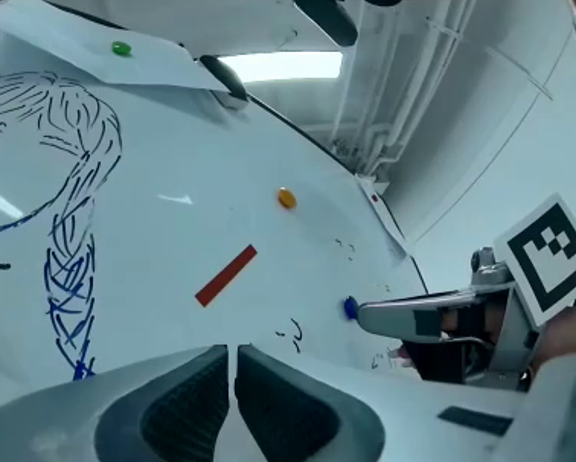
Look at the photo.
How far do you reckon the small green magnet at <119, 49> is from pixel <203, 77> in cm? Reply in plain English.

They're about 12.7 cm apart.

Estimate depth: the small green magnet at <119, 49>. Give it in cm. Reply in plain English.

About 20.3 cm.

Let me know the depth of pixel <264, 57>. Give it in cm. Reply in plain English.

The camera is 130.6 cm from pixel <264, 57>.

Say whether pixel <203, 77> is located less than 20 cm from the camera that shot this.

Nope.

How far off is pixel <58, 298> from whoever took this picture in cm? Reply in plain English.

It's roughly 7.5 cm from the lens.

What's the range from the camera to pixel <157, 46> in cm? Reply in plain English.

About 27.8 cm.

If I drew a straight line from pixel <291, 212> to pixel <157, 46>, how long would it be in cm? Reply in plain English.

About 35.1 cm apart.

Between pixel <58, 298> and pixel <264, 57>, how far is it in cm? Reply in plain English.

Somewhere around 169.7 cm.

